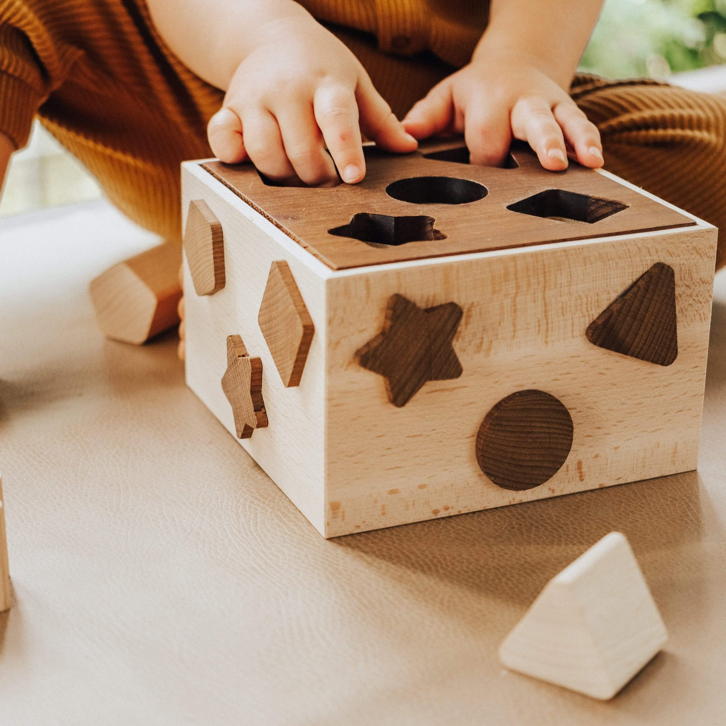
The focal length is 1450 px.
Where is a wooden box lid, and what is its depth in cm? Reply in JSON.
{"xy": [445, 204], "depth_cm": 57.9}
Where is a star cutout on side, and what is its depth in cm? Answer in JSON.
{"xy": [414, 347], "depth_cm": 52.5}
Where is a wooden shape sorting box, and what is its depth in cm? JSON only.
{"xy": [451, 332], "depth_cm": 52.7}
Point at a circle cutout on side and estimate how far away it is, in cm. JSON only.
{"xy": [524, 440], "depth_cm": 55.5}
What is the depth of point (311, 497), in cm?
55.3
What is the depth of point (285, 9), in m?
0.685
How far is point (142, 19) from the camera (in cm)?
74.9
